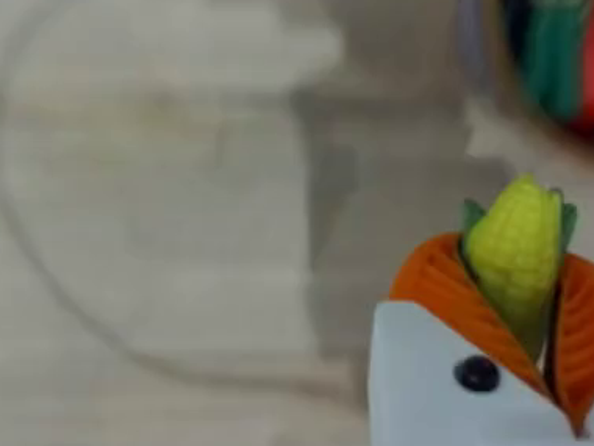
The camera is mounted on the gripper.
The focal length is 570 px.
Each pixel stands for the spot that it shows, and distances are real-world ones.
Going straight from pixel (89, 154) to pixel (24, 282) covers 8.2cm.
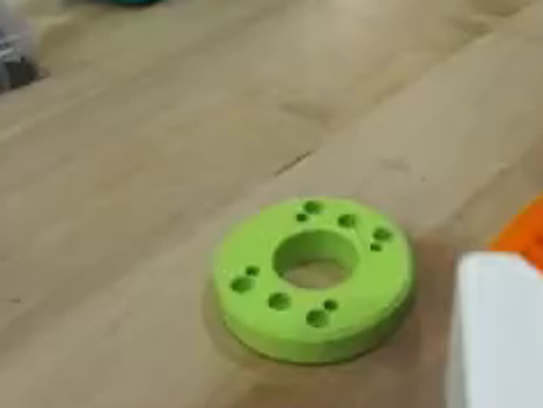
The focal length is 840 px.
Going straight from pixel (132, 222) to pixel (357, 123) covers 14.2cm.
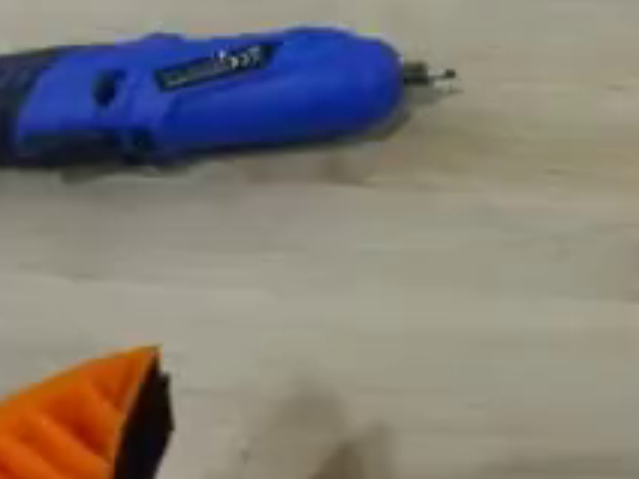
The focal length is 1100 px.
Going straight from pixel (209, 131) to pixel (275, 269) covers 6.5cm.
